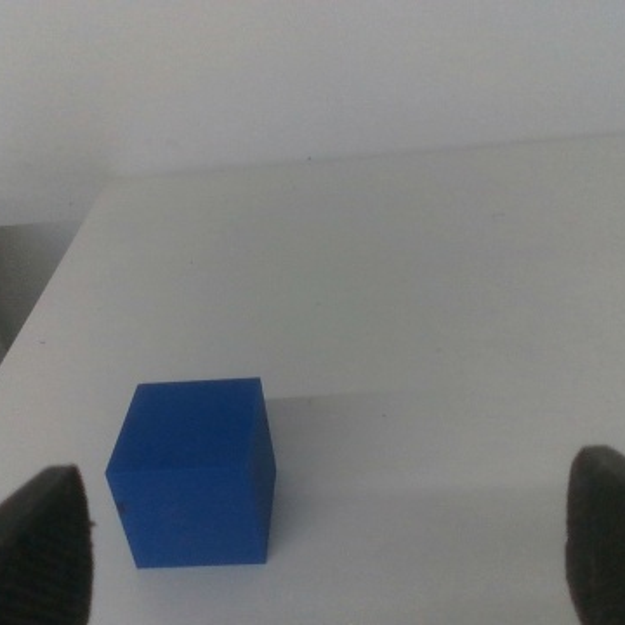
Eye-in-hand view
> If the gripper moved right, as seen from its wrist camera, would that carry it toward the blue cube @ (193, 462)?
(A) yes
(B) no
B
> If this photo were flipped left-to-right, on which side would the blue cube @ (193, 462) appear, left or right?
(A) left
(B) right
B
